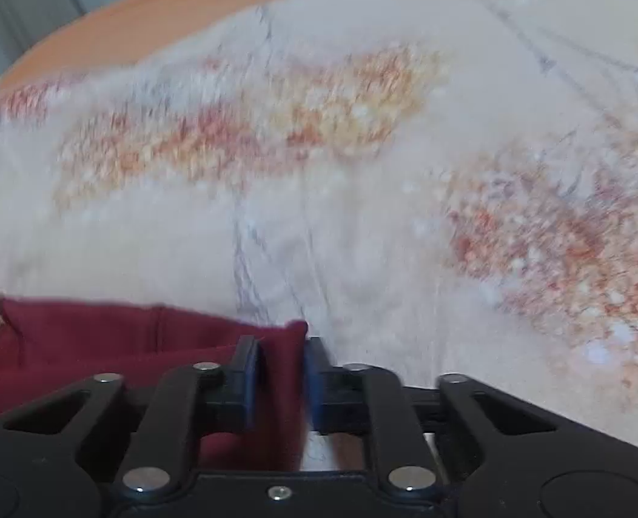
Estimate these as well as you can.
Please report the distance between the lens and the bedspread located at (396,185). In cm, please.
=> 21.9 cm.
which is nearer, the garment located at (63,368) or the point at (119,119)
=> The garment located at (63,368).
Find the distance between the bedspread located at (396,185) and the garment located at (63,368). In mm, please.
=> 180 mm.
